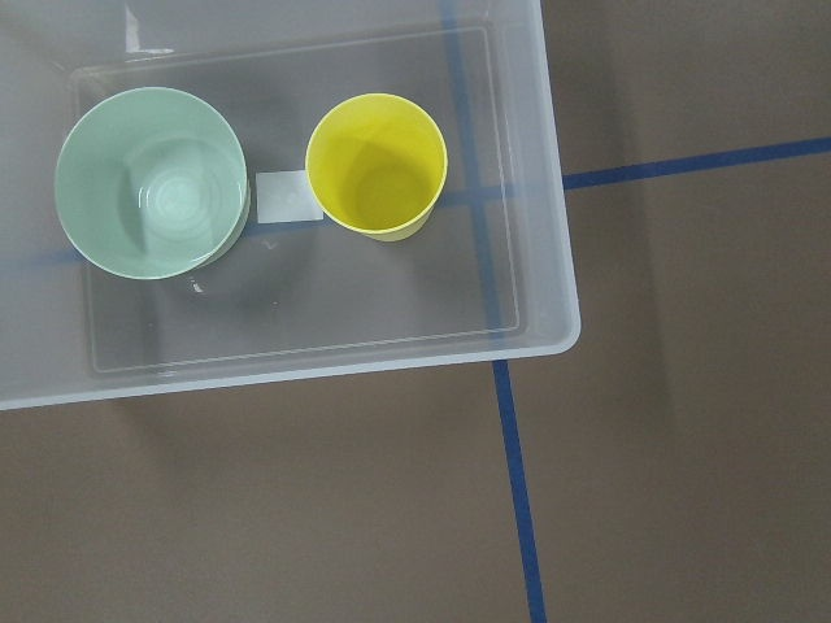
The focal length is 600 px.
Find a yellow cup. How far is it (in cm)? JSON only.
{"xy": [377, 155], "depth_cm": 39.5}
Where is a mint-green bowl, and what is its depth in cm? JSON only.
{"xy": [151, 187], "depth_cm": 41.7}
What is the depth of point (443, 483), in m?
0.397
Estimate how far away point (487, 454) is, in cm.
39.7
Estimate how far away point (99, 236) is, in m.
0.390
